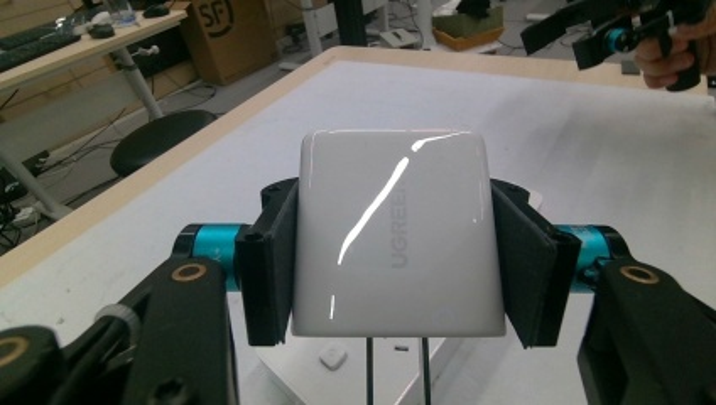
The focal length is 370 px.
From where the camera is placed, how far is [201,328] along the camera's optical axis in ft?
0.185

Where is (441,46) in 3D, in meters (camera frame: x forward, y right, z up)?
(2.104, 0.479, 0.900)

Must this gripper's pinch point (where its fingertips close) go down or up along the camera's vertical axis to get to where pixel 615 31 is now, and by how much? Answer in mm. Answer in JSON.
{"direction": "up", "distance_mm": 131}

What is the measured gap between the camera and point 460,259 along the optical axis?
88mm

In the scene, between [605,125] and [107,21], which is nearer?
[605,125]

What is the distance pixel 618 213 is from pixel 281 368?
276mm

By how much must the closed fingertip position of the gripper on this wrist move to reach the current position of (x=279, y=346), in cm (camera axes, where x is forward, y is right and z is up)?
(9.8, -5.5, -8.1)

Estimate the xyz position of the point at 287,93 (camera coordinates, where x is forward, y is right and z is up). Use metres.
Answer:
(0.550, -0.106, 0.164)

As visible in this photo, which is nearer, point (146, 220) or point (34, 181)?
point (146, 220)

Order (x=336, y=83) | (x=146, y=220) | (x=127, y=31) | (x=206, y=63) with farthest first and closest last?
(x=206, y=63) → (x=127, y=31) → (x=336, y=83) → (x=146, y=220)

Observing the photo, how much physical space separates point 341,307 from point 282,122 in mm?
430

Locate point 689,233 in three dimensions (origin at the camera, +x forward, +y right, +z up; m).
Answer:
(0.264, 0.241, -0.023)

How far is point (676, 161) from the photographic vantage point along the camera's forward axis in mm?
324

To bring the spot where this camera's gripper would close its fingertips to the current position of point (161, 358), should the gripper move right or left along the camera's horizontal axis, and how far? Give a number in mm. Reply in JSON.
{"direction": "left", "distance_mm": 37}

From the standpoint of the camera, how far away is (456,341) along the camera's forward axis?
0.216 m

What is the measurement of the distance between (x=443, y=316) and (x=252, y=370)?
0.622ft

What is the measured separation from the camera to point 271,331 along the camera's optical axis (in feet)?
0.261

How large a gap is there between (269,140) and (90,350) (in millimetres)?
411

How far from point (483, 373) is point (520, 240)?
16.2 cm

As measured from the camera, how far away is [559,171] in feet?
1.099

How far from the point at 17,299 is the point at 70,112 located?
5.191ft

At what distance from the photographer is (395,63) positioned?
2.013 ft

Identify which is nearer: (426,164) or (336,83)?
(426,164)

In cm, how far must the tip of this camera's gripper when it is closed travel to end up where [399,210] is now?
2.1

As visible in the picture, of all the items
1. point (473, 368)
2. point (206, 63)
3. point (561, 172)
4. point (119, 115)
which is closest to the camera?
point (473, 368)

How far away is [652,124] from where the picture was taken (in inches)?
14.53

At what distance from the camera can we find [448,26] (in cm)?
206.0
